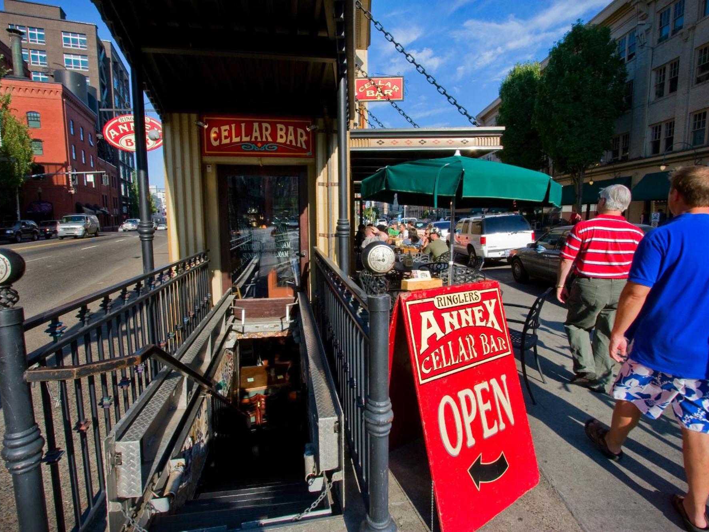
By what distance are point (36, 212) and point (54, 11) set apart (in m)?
36.5

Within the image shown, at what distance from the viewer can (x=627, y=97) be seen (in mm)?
23360

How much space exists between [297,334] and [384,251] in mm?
3759

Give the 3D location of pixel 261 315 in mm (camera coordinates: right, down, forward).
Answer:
(-1403, 742, 5796)

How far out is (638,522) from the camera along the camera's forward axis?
2171 millimetres

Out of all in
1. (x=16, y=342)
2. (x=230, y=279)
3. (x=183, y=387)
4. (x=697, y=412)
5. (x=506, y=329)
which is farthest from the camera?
(x=230, y=279)

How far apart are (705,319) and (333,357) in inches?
106

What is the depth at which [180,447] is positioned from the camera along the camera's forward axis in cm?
301

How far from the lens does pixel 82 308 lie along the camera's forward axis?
224 cm

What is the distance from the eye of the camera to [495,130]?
6.43 meters

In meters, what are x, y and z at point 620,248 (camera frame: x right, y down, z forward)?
(2.49, -0.17, 3.66)

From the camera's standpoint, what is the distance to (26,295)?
859 centimetres

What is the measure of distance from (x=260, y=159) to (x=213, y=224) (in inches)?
46.7

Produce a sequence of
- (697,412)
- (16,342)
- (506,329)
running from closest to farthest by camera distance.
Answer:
(16,342)
(697,412)
(506,329)

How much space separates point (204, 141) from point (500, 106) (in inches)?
1239

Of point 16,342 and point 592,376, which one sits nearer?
point 16,342

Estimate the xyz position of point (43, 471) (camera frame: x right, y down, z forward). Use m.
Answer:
(-2.26, 1.50, 2.78)

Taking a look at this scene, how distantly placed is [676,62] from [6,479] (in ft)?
93.7

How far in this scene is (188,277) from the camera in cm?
445

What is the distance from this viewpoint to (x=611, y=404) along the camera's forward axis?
3457 millimetres

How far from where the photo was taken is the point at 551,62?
76.5 feet

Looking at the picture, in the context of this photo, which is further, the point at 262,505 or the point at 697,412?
the point at 262,505

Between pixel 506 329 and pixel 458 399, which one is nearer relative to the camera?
pixel 458 399
